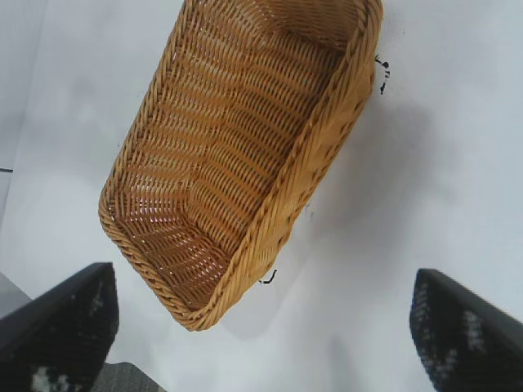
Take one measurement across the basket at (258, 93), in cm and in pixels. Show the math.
Actual span ≈ 17.6 cm
Opposite edges: (142, 103), (320, 180)
Span in pixels = √((320 − 142)² + (180 − 103)²) = 194 px
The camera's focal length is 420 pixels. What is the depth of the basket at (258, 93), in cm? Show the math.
Distance from the camera = focal length × actual span / span in pixels = 420 × 17.6 / 194 = 38.1 cm
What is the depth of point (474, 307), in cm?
9.5
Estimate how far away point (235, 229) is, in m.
0.401
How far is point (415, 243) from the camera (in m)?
0.312
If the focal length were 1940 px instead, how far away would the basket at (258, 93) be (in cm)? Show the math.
Distance from the camera = focal length × actual span / span in pixels = 1940 × 17.6 / 194 = 176.0 cm
